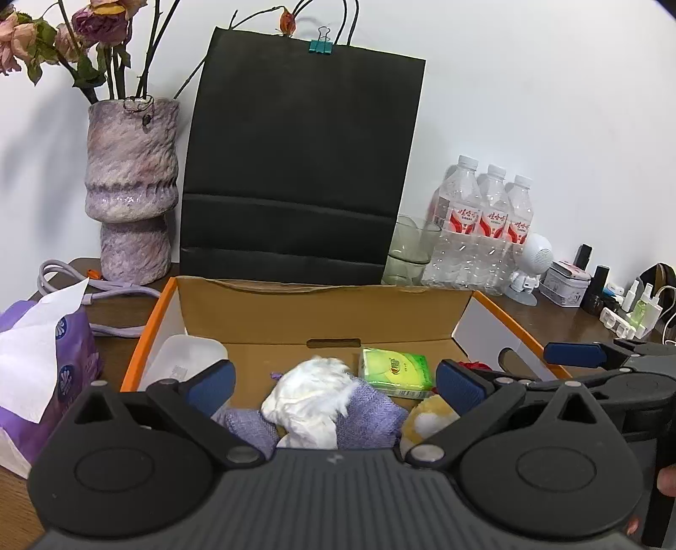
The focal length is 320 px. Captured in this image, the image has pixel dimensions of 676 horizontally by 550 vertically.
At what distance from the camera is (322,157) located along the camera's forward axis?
0.331 m

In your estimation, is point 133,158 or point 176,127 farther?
point 176,127

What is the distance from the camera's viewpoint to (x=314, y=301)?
0.300 meters

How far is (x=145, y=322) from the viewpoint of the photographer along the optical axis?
0.972ft

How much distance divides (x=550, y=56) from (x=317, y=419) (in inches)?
27.66

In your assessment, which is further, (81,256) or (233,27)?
(81,256)

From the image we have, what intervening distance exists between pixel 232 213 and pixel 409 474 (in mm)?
333

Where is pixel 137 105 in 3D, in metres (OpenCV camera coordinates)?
(-0.217, -0.196, 0.253)

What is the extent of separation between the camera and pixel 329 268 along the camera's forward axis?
15.15 inches

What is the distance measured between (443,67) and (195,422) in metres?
0.531

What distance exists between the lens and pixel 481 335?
324mm

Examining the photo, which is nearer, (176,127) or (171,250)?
(176,127)

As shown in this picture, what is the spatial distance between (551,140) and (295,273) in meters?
0.548

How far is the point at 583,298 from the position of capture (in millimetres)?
564

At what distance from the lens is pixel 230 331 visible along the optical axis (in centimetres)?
29.3

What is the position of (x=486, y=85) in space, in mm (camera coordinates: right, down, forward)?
(251, -332, 406)

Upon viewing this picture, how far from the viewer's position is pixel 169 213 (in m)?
0.399

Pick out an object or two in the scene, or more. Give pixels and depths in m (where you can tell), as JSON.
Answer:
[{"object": "purple tissue pack", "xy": [38, 372]}, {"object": "white lidded container", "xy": [186, 359], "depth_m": 0.156}, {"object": "crumpled white tissue", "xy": [311, 398], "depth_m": 0.198}, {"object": "purple cloth", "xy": [372, 418], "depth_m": 0.224}, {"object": "open cardboard box", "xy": [321, 310], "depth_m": 0.306}]
